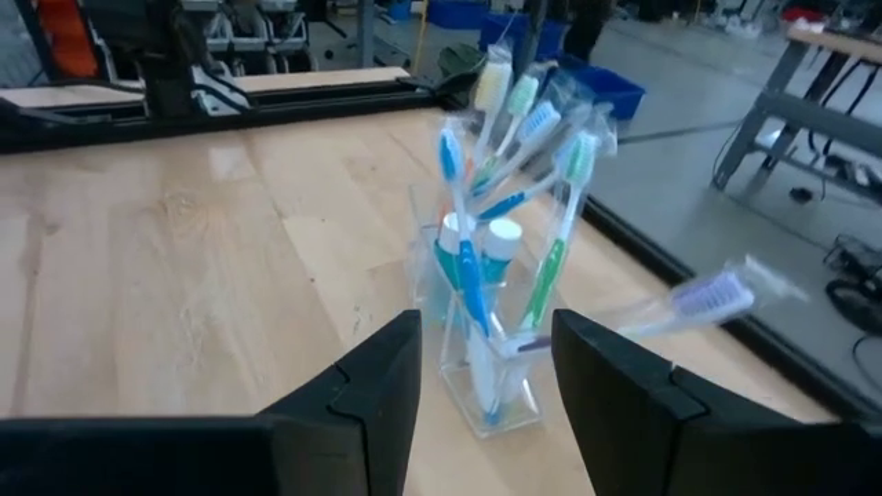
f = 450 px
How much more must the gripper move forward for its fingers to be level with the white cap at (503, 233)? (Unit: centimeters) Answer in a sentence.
Measured along the approach axis, the fingertips are short of the white cap at (503, 233) by 18.6 cm.

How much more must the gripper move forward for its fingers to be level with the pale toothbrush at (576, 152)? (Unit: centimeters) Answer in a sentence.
Measured along the approach axis, the fingertips are short of the pale toothbrush at (576, 152) by 17.5 cm.

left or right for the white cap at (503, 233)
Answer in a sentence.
The white cap at (503, 233) lies to the gripper's right.

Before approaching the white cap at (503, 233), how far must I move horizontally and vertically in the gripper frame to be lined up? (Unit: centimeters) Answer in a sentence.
To line the gripper up with the white cap at (503, 233) in its own frame, it should move 2.9 cm to the right and 3.8 cm down.

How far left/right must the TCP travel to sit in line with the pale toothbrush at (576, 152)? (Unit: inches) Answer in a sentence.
Lining my fingers up with the pale toothbrush at (576, 152) takes a sideways move of 2.7 in to the right.

